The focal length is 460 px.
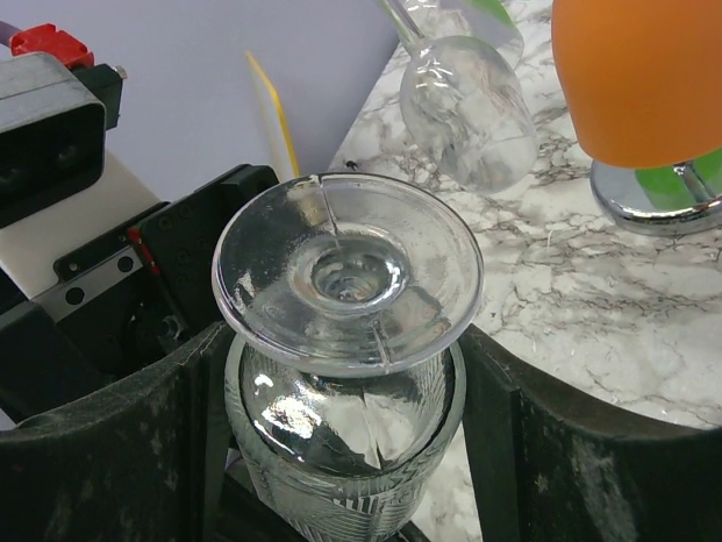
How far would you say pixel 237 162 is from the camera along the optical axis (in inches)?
33.73

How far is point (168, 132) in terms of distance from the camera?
2.566 ft

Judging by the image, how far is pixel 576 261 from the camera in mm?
420

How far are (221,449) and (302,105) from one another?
0.873 m

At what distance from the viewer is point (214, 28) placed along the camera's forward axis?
0.788m

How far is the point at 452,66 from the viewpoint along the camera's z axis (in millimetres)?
256

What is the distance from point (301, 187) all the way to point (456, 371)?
6.4 centimetres

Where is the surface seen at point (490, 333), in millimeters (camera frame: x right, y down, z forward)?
(129, 62, 455)

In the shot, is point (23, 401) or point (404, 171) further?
point (404, 171)

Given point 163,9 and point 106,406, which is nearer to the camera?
point 106,406

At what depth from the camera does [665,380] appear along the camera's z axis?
32.6cm

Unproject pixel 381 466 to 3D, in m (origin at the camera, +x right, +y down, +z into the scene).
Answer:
(0.005, 0.047, 0.109)

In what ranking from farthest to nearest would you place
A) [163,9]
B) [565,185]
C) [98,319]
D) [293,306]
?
[163,9] > [565,185] > [98,319] > [293,306]

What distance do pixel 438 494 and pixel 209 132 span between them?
699mm

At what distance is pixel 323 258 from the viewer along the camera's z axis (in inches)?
4.53

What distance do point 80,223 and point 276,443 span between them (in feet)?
0.400

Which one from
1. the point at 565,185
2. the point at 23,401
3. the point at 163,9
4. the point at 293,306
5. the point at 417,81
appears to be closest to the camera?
the point at 293,306

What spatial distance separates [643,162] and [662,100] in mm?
32

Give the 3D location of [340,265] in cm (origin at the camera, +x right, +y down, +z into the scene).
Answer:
(-0.5, -0.1, 11.4)

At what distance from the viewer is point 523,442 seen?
0.247ft

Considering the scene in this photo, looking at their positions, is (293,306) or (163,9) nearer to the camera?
(293,306)

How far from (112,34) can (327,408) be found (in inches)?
32.31

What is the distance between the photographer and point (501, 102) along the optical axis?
10.28 inches
